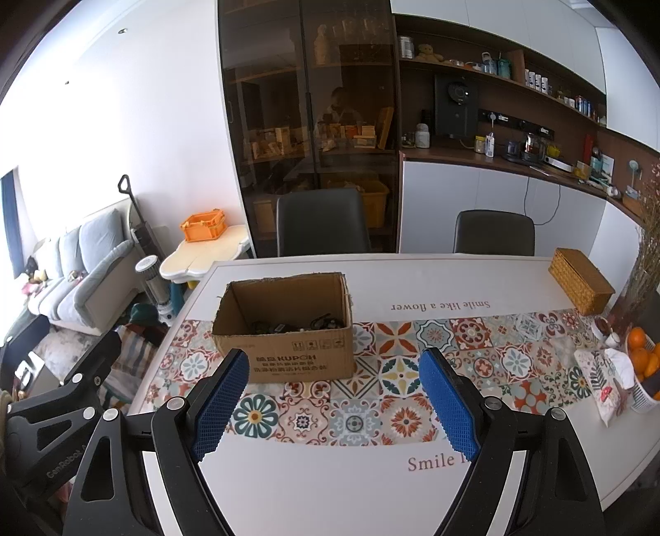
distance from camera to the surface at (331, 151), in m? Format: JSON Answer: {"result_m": 1.145}
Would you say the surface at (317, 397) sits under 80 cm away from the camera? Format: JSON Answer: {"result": true}
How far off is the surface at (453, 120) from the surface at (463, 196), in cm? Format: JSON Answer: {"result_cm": 53.0}
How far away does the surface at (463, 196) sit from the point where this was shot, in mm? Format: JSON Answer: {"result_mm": 1077}
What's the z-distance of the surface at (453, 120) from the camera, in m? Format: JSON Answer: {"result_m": 1.132}
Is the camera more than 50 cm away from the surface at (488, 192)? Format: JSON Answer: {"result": true}
